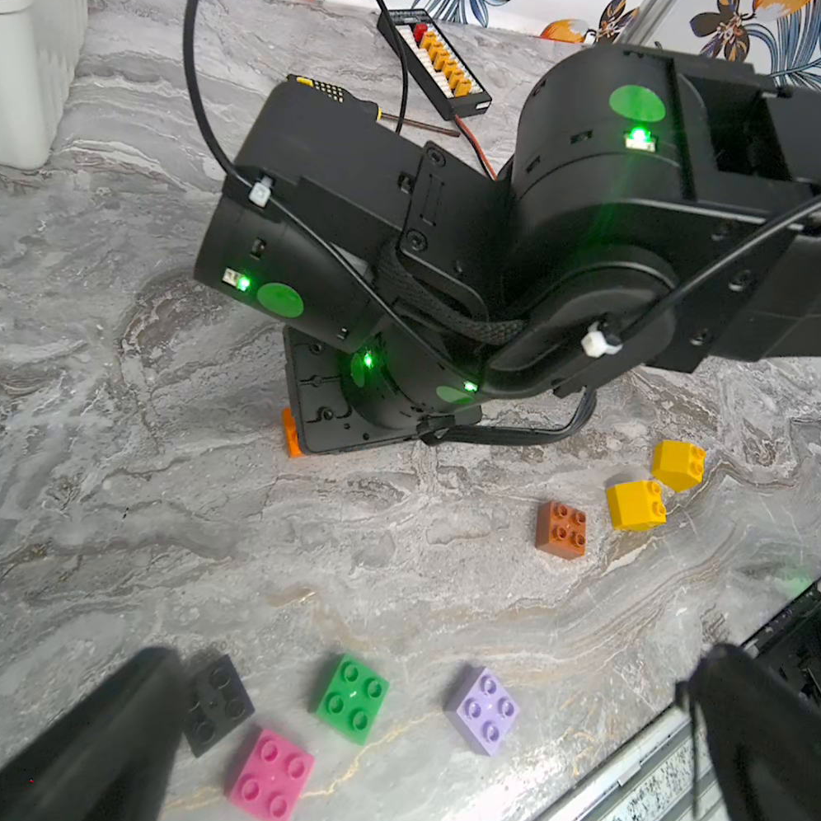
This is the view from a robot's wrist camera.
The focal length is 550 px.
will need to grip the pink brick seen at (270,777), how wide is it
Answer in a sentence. That'd be about 3.4 cm.
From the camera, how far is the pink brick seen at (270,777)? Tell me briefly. Looks like 28.0 cm.
